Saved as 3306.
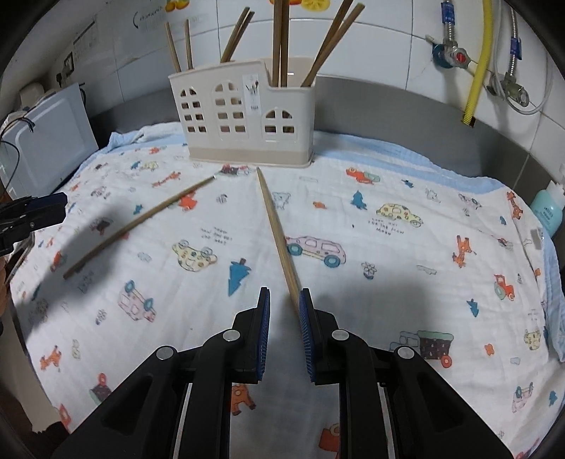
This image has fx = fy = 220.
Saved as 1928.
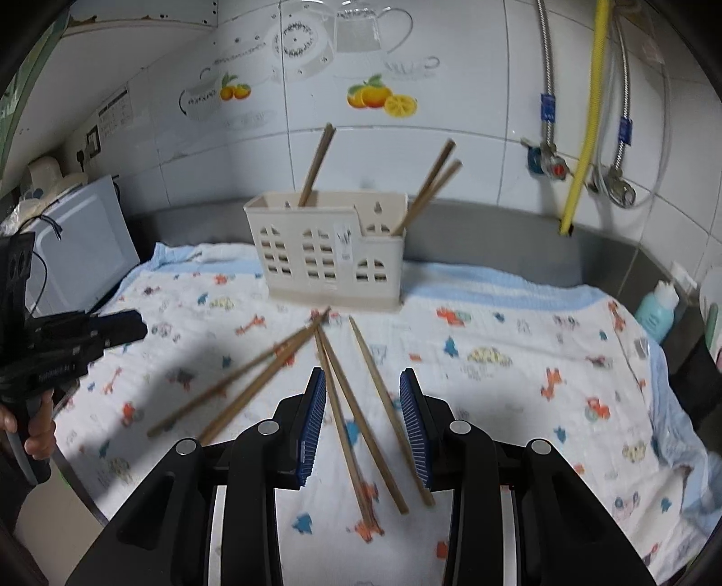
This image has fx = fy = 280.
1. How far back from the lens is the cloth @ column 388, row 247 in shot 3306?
The cloth @ column 388, row 247 in shot 3306 sits about 181 mm away.
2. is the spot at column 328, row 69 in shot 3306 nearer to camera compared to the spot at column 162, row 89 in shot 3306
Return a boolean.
true
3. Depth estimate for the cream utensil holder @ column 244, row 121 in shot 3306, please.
That's 237 mm.
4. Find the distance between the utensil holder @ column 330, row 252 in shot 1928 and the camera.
It's 316 mm away.
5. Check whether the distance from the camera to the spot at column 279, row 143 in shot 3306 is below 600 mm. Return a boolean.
true
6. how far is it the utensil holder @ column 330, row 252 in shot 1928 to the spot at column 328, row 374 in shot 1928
Close to 137 mm.
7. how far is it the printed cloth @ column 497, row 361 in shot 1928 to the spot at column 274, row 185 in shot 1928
My estimate is 433 mm.
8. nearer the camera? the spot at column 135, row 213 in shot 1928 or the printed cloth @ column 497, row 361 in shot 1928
The printed cloth @ column 497, row 361 in shot 1928 is in front.
